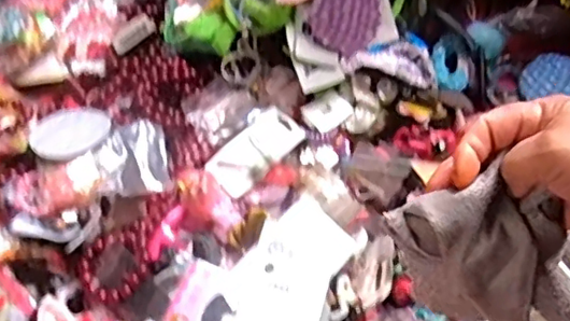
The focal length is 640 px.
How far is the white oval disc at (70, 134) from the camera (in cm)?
79.0
